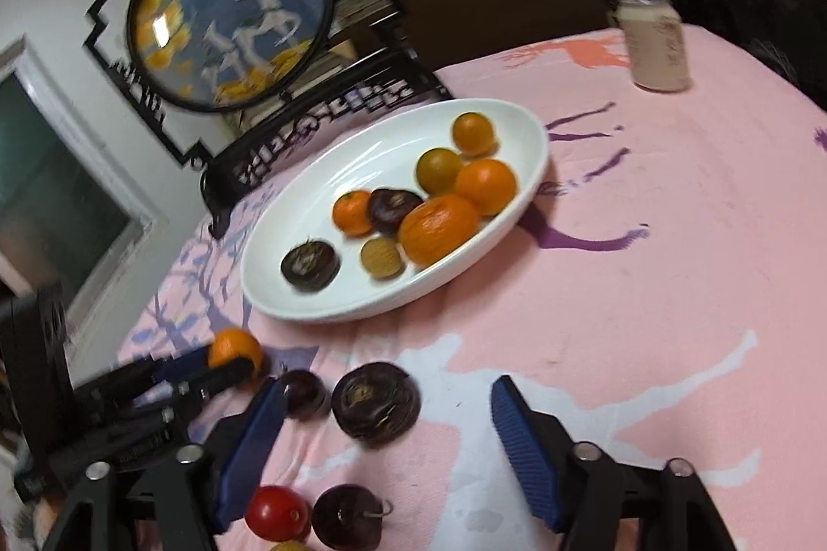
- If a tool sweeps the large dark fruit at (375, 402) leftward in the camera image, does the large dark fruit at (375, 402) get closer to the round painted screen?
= yes
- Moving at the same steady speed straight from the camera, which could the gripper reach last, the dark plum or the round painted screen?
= the round painted screen
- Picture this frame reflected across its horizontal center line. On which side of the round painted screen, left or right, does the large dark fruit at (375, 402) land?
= right
